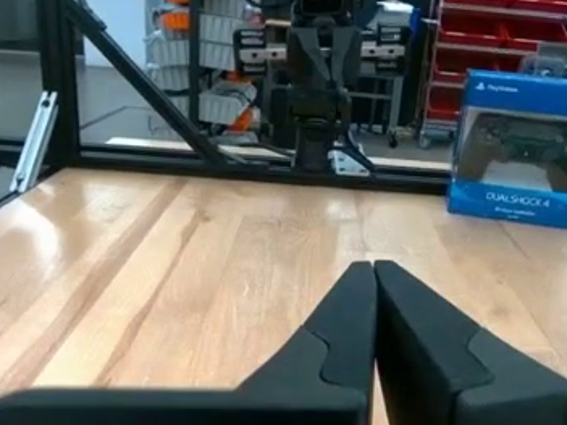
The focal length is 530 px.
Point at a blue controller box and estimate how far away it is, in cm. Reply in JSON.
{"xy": [533, 117], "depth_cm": 62.7}
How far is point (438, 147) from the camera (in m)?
3.817
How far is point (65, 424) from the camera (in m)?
0.036
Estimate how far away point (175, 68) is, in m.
2.506
